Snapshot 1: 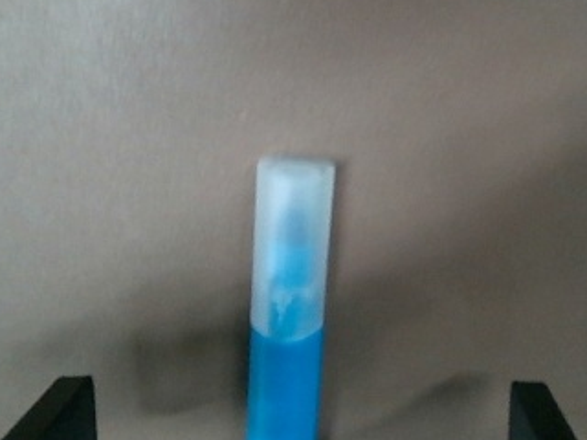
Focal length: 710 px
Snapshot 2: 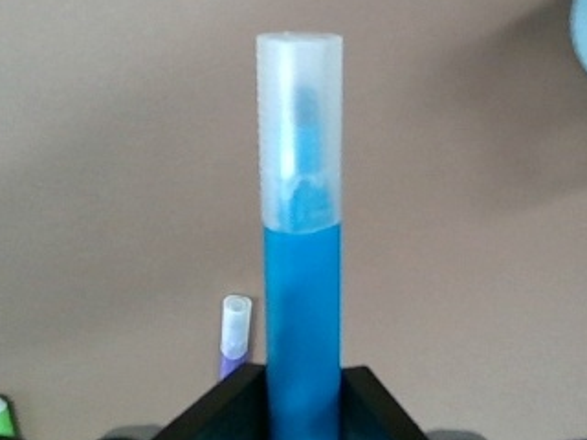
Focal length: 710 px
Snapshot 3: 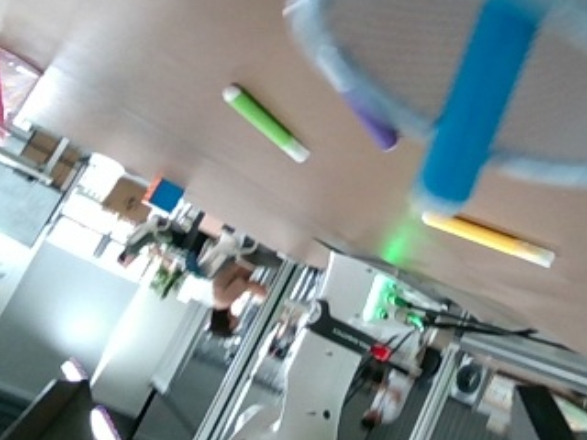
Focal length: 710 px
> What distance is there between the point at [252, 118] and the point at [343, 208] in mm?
Around 287 mm
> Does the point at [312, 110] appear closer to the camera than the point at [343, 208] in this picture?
Yes
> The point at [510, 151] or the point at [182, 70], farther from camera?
The point at [182, 70]
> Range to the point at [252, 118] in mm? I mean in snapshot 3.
Around 645 mm
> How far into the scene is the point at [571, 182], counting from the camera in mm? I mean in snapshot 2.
Around 333 mm
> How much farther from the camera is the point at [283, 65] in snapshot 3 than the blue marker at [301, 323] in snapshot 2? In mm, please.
362 mm
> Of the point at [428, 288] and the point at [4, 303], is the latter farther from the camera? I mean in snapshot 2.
Yes
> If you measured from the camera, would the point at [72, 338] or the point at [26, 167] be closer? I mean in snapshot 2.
The point at [26, 167]
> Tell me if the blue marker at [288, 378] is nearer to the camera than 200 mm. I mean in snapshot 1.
Yes
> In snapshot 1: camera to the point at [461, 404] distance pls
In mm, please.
Around 164 mm
